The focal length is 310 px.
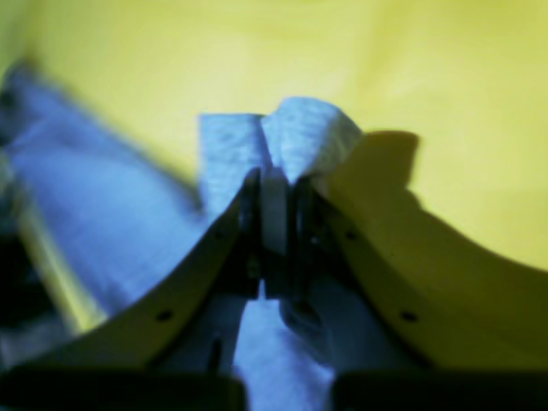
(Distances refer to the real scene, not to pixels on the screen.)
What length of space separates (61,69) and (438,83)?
35.5cm

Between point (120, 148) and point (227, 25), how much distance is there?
133 mm

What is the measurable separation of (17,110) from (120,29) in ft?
0.768

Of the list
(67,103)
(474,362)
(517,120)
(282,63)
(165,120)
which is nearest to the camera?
(474,362)

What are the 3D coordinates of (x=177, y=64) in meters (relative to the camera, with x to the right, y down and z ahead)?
(-0.064, -0.093, 0.208)

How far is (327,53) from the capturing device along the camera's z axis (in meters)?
0.141

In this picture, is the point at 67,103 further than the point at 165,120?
Yes

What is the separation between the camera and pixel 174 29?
0.687 ft

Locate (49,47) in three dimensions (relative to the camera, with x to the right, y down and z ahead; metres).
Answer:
(-0.240, -0.169, 0.339)

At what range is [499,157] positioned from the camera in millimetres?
104

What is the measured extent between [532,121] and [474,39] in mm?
35

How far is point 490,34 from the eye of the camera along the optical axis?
0.104 metres

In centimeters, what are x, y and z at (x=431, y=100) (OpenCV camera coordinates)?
(5.9, -4.0, 11.6)

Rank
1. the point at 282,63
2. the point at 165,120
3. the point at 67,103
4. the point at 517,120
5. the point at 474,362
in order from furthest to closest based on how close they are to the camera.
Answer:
1. the point at 67,103
2. the point at 165,120
3. the point at 282,63
4. the point at 517,120
5. the point at 474,362

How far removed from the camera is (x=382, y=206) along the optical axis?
12.9 cm

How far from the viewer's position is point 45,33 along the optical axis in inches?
13.56

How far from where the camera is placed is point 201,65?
193 mm

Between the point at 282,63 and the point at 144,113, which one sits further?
the point at 144,113

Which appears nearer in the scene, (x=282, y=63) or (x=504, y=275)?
(x=504, y=275)

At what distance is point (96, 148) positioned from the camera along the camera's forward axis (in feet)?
0.892

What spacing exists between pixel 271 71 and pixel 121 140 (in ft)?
0.502

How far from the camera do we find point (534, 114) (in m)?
0.098

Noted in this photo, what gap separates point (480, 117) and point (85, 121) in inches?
12.07
